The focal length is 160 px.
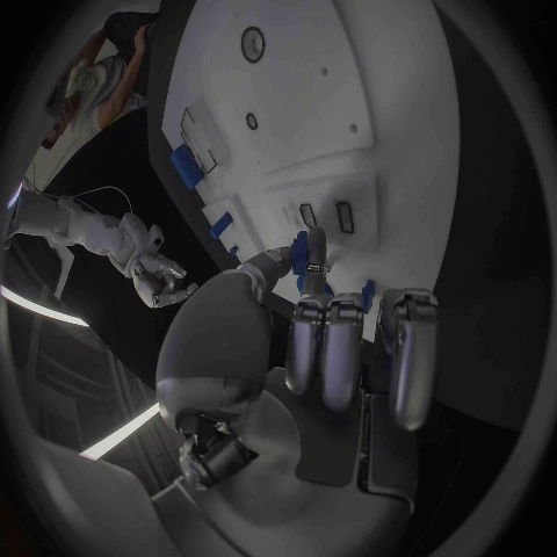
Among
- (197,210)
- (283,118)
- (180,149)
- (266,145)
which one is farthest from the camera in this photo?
(197,210)

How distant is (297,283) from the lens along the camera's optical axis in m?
0.229

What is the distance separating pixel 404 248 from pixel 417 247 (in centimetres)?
1.1

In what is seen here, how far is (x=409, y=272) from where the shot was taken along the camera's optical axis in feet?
0.353

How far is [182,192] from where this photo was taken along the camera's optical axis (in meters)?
0.377

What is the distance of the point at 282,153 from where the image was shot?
0.363 ft

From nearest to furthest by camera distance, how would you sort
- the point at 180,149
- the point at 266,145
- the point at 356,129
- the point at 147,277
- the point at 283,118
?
1. the point at 356,129
2. the point at 283,118
3. the point at 266,145
4. the point at 180,149
5. the point at 147,277

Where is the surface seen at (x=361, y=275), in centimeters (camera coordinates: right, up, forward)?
(8.5, 0.3, 15.3)

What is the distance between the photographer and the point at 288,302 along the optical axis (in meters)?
0.369

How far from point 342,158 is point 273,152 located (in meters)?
0.057

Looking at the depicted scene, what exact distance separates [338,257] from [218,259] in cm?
52.5

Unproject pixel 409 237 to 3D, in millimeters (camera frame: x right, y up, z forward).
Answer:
(94, 25, 91)

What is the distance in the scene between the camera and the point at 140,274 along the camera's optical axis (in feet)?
0.790

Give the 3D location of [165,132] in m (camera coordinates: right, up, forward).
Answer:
(-0.229, 0.232, 0.208)

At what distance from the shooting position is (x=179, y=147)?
0.183 metres

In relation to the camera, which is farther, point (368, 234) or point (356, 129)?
point (368, 234)

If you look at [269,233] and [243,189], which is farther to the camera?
[269,233]

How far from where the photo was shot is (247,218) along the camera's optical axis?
0.740 ft

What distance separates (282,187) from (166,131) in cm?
28.0

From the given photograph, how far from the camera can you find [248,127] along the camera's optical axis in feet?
0.360

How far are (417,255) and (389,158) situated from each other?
0.209ft

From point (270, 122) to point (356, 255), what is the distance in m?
0.120
